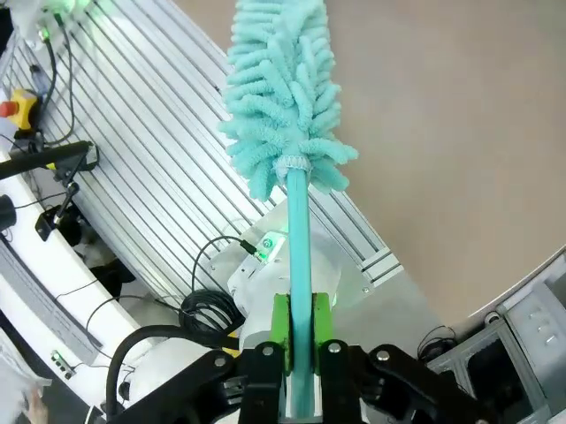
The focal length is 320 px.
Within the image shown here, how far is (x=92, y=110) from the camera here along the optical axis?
58.1cm

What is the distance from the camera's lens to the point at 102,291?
603 millimetres

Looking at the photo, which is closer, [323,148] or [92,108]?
[323,148]

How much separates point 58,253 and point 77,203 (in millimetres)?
127

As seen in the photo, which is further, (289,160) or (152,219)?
(152,219)

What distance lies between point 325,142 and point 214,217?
1.574 ft

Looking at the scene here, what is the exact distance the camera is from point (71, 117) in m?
0.599

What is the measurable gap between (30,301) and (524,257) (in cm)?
113.2

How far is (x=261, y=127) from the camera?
0.151 meters

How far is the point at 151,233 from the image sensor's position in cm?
64.9

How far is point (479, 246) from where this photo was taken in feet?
1.160

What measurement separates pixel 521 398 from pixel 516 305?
1.637 ft

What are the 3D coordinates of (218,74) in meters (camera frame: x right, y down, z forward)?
(-0.092, -0.246, 0.499)

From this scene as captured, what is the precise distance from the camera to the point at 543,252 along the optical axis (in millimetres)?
326

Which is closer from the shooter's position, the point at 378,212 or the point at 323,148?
the point at 323,148

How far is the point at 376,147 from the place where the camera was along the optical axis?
1.155 ft

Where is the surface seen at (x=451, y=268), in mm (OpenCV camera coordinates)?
(232, 62, 376)

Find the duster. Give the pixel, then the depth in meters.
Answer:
[282,98], 0.150 meters
